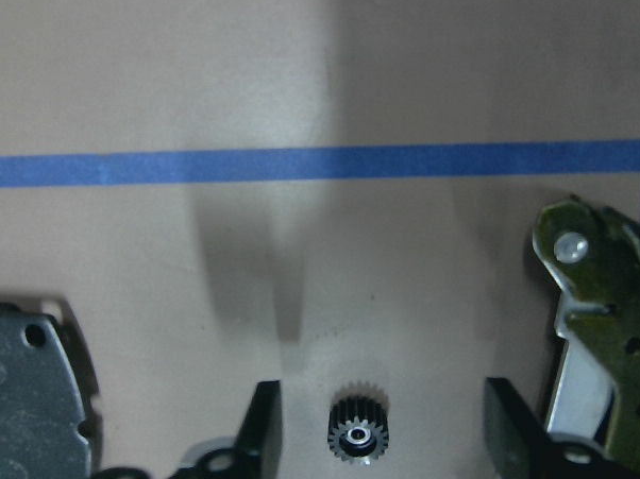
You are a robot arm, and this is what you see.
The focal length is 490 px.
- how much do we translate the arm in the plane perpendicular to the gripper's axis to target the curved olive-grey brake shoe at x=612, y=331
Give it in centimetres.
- Right 6.8 centimeters, up 2.7 centimeters
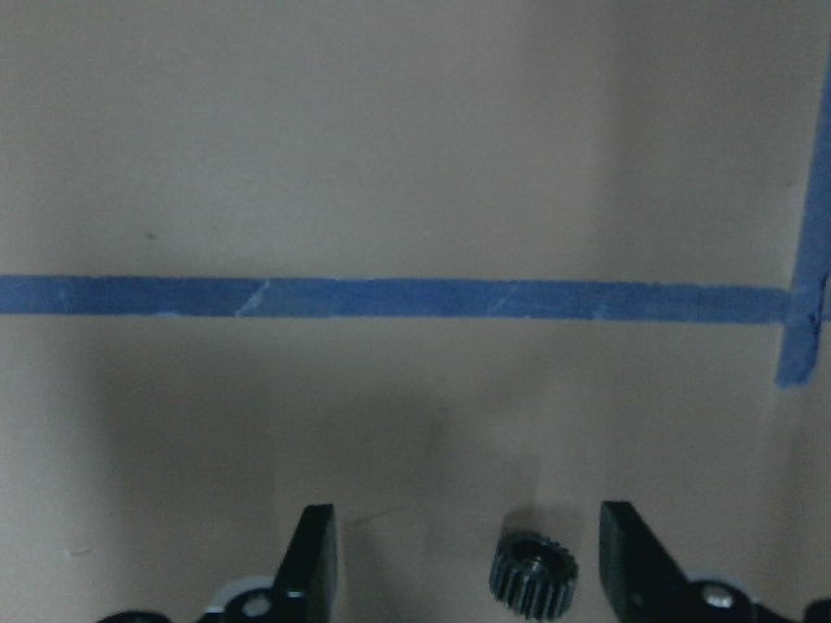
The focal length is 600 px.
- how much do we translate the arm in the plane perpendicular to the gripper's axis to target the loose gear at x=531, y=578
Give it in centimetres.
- Right 1.6 centimeters, down 0.9 centimeters
